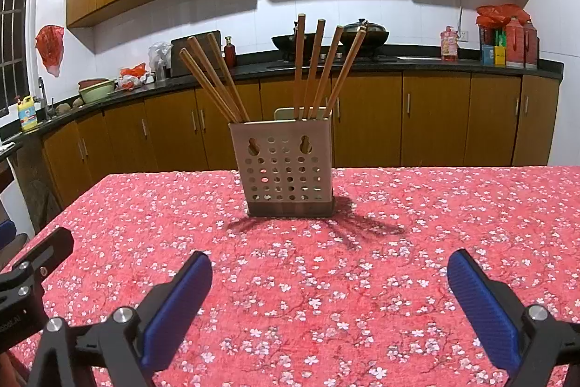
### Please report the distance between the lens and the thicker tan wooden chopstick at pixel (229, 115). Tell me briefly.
Its depth is about 0.347 meters.

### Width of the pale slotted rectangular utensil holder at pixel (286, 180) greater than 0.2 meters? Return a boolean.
false

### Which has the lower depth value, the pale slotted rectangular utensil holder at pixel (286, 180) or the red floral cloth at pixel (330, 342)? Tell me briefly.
The closer one is the red floral cloth.

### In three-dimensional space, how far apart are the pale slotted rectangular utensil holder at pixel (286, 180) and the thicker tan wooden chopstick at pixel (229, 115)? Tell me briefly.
Approximately 0.116 meters.

